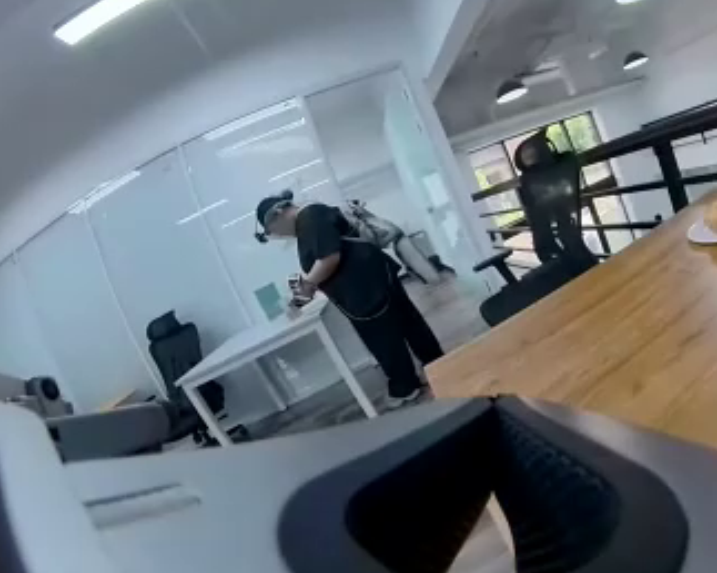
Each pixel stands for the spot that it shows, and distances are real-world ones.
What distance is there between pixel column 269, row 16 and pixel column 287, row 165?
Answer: Approximately 1.40 metres.
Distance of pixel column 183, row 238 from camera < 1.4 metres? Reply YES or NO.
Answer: NO
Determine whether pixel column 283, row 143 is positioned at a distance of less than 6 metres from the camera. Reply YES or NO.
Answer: YES
